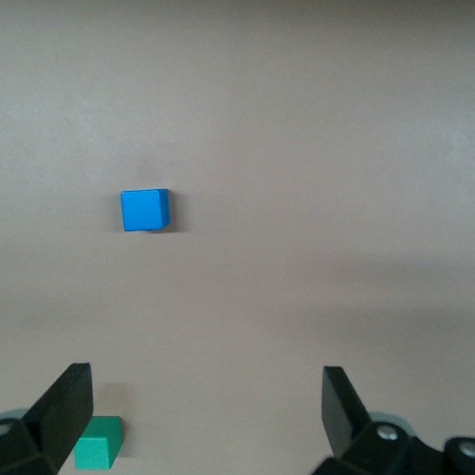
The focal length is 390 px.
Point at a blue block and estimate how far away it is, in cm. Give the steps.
Position in the image: (145, 206)
Opposite edges: (144, 190), (146, 230)
Size in pixels = √((146 - 144)² + (230 - 190)²) = 40 px
Actual size ≈ 4.8 cm
Depth = focal length × actual size / size in pixels = 390 × 4.8 / 40 = 46.8 cm
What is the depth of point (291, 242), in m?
0.53
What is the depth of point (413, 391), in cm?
55.4
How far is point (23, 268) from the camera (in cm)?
54.9
